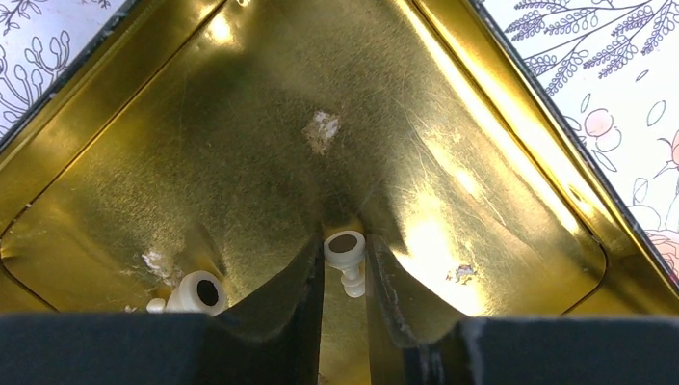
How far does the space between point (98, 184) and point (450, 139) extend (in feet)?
0.40

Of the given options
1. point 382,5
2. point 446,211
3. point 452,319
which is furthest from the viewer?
point 446,211

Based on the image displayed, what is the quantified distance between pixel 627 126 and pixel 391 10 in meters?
0.10

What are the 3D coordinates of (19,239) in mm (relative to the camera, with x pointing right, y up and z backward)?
(-114, -17, -149)

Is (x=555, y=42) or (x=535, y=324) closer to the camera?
(x=535, y=324)

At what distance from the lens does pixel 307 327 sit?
3.07 inches

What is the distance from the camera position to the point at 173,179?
145 millimetres

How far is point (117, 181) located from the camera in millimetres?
145

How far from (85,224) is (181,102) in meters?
0.06

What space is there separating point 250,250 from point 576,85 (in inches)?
5.11

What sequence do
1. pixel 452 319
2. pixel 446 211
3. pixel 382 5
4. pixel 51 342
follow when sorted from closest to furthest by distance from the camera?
1. pixel 51 342
2. pixel 452 319
3. pixel 382 5
4. pixel 446 211

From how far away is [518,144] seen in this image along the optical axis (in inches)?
5.66

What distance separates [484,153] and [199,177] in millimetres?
99

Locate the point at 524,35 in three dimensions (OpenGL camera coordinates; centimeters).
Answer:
(6.2, 5.3, -13.8)

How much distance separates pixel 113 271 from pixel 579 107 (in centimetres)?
17.9

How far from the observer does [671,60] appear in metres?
0.14

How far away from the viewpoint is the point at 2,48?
135mm

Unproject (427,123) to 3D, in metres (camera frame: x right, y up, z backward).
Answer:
(0.030, 0.024, -0.141)

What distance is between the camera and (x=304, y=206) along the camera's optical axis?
0.488 feet

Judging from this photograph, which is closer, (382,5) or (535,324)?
(535,324)

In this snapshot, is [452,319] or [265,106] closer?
[452,319]

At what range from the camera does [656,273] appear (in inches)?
5.31

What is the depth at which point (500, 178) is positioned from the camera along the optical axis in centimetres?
14.7
